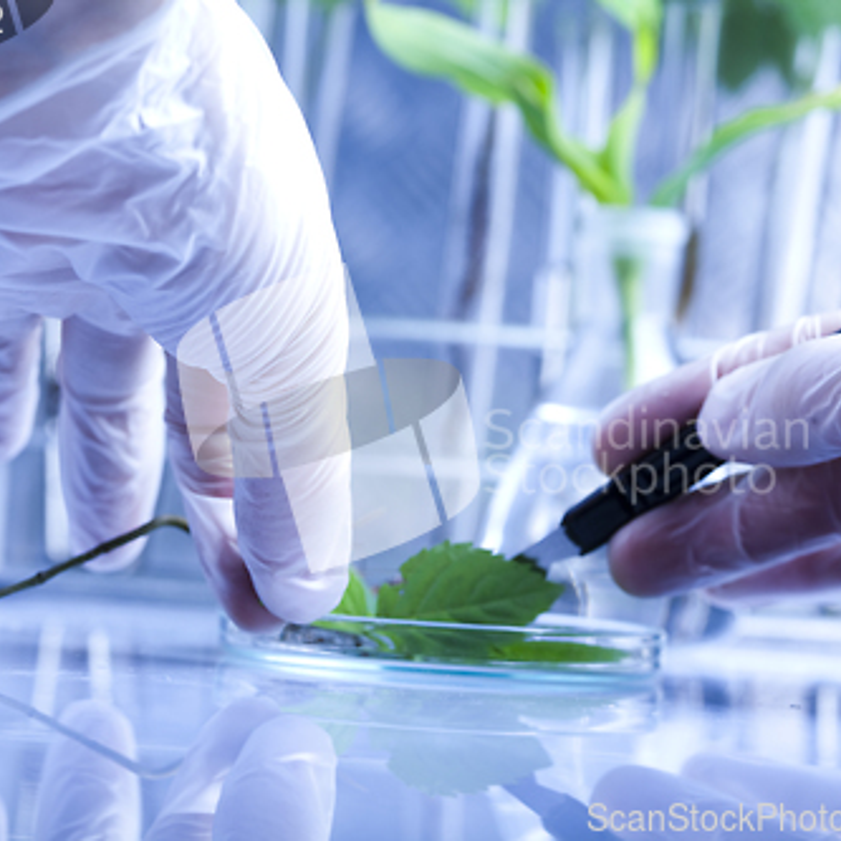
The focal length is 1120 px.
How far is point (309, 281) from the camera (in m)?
0.22
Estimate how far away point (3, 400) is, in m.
0.28
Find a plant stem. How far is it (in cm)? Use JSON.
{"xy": [49, 574], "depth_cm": 23.0}
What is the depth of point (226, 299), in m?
0.21
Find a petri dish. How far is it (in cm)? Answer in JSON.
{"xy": [460, 645], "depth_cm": 22.1}
